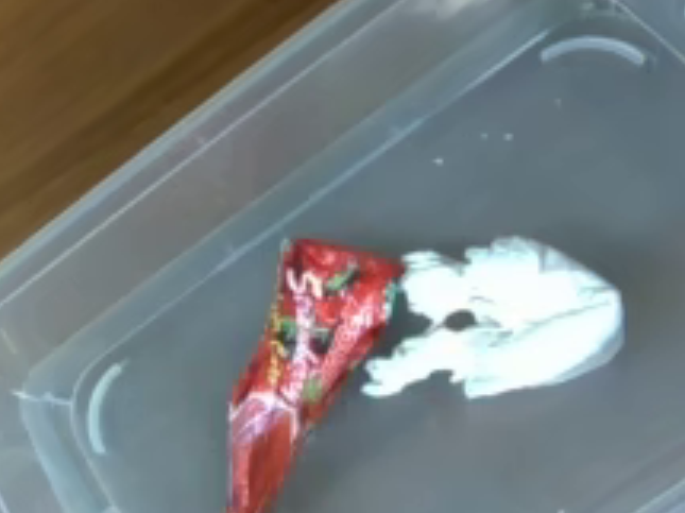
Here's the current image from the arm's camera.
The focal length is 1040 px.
A string stretched from point (307, 170) to point (387, 460) would measure 0.121 metres.
In this image, the depth of point (645, 301) is roughly 0.414 metres.
Point (307, 170) lies at roughly 0.437 metres from the camera.
Point (180, 342) appears at a camera distance of 0.437 metres.
The direct distance between point (103, 406) and point (230, 275) works out to 0.078 metres.
Measured from the camera, point (230, 275) is 0.442 metres away.
In camera coordinates, point (205, 383) has a depth of 0.430 metres.
